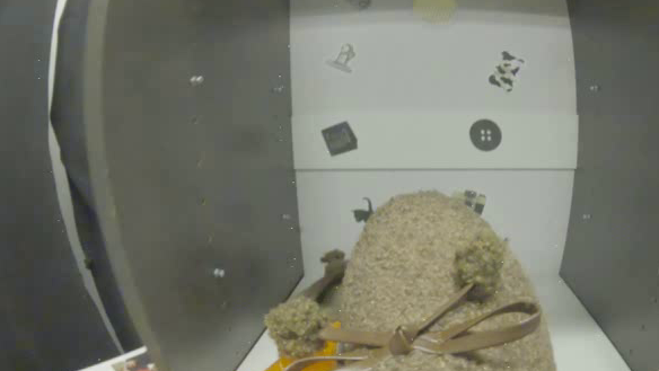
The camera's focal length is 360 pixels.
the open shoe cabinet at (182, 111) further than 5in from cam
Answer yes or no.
Yes
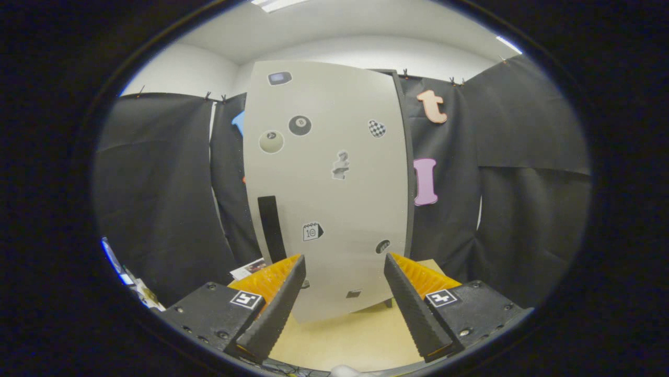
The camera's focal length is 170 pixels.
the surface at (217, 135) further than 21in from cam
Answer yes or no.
Yes
